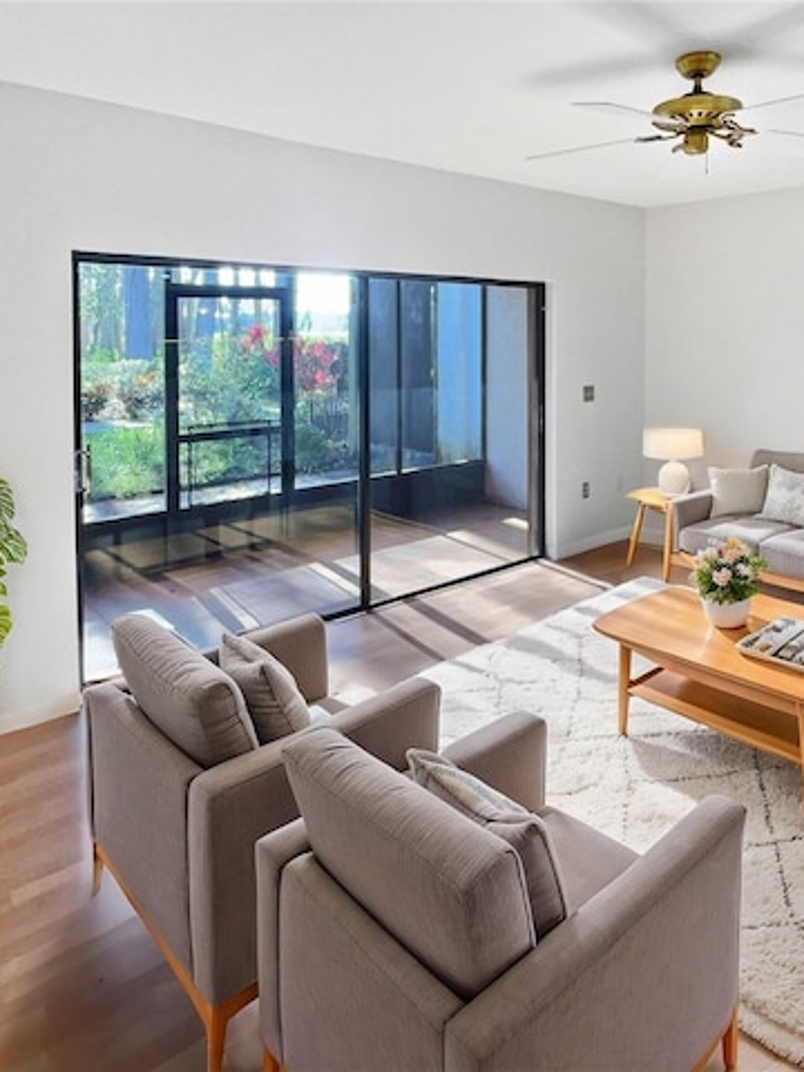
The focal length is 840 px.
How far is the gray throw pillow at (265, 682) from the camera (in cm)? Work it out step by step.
Edges: (230, 633), (283, 737)
Physical size: about 31.4 cm
Apparent size = sqrt((283 - 230)^2 + (737 - 633)^2) = 117 px
Distance = focal length * physical size / apparent size = 840 * 31.4 / 117 = 225.4 cm
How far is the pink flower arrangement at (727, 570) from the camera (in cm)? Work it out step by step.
Edges: (692, 570), (762, 570)
Physical size: about 29.9 cm
Apparent size = 762 - 692 = 70 px
Distance = focal length * physical size / apparent size = 840 * 29.9 / 70 = 358.8 cm
